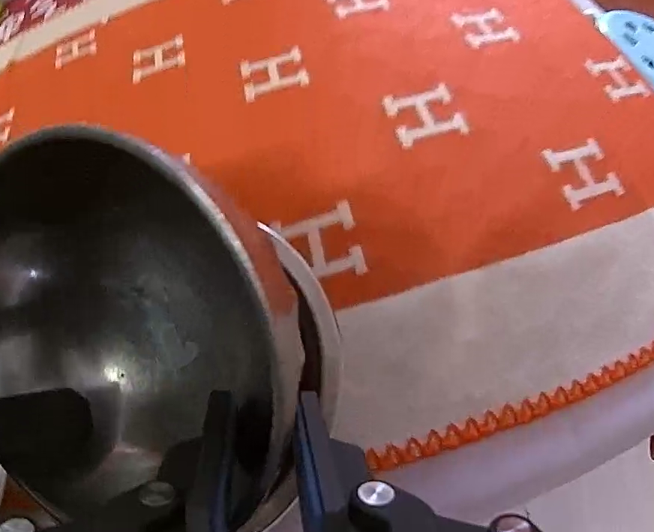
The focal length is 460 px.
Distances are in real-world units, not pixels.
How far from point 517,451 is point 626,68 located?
0.31 m

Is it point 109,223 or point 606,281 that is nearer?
point 109,223

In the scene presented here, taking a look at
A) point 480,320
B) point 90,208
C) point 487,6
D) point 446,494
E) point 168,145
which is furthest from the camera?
point 487,6

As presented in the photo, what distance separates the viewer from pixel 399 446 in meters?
0.19

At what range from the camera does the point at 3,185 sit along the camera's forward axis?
114mm

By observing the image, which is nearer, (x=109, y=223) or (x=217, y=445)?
(x=217, y=445)

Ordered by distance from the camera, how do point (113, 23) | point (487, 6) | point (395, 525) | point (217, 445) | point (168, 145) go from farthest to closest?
point (113, 23), point (487, 6), point (168, 145), point (217, 445), point (395, 525)

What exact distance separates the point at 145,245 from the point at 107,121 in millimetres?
223

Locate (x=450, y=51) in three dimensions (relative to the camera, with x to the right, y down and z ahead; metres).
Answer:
(0.095, -0.157, 0.304)

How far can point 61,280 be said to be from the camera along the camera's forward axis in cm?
13.9

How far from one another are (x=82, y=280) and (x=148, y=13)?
0.36m

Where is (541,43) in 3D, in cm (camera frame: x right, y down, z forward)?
(17.5, -17.4, 30.4)

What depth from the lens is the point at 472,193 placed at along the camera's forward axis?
0.812 feet

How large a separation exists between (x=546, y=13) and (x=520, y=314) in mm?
282

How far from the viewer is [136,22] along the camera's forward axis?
14.57 inches

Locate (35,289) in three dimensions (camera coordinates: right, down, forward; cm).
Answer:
(-10.1, 0.7, 13.7)

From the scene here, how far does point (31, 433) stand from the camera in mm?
103

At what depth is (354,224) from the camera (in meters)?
0.24

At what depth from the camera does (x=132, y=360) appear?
14.6cm

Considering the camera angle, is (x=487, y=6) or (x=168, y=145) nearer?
(x=168, y=145)

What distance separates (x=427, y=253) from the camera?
0.765 ft

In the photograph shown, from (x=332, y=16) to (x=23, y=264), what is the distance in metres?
0.31

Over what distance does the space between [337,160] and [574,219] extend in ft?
0.47
